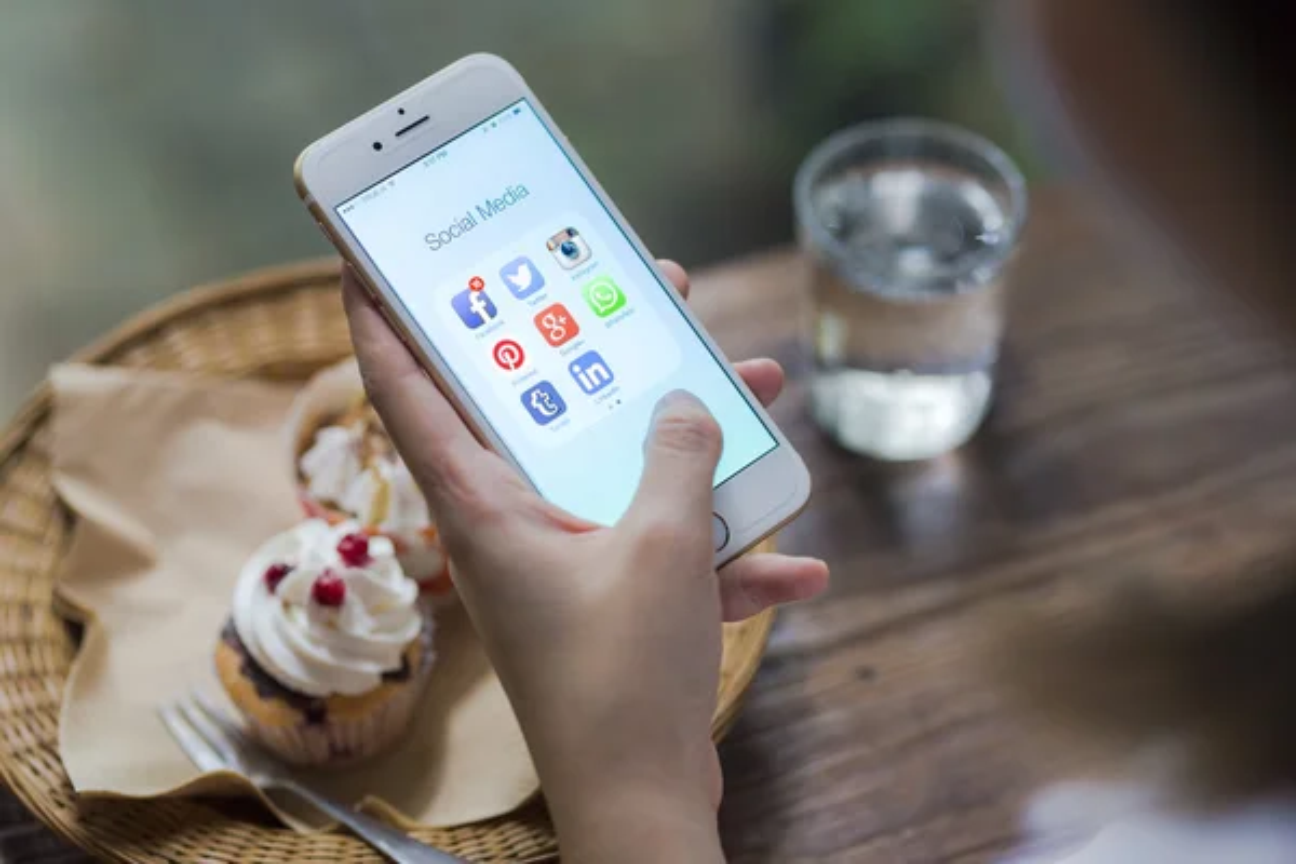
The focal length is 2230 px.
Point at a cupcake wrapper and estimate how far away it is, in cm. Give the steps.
Position in the image: (335, 726)
Endpoints: (253, 737), (422, 696)
Size in pixels = √((422 − 253)² + (737 − 696)²) = 174 px
True size ≈ 4.7 cm
Distance = focal length × true size ÷ size in pixels = 2230 × 4.7 ÷ 174 = 60.2 cm
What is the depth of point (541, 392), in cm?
56.8
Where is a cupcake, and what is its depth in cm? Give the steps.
Position in the image: (325, 644)
Endpoints: (322, 521), (329, 765)
Size in pixels = √((329 − 322)² + (765 − 521)²) = 244 px
True size ≈ 6.7 cm
Distance = focal length × true size ÷ size in pixels = 2230 × 6.7 ÷ 244 = 61.2 cm
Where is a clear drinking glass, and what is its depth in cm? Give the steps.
Position in the image: (908, 279)
Endpoints: (899, 456), (912, 124)
Size in pixels = √((912 − 899)² + (456 − 124)²) = 332 px
True size ≈ 10.1 cm
Distance = focal length × true size ÷ size in pixels = 2230 × 10.1 ÷ 332 = 67.8 cm
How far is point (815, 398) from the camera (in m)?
0.686
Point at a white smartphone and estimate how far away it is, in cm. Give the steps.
Position in the image: (534, 297)
Endpoints: (366, 115), (759, 538)
Size in pixels = √((759 − 366)² + (538 − 115)²) = 577 px
True size ≈ 14.9 cm
Distance = focal length × true size ÷ size in pixels = 2230 × 14.9 ÷ 577 = 57.6 cm
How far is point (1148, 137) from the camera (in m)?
0.386
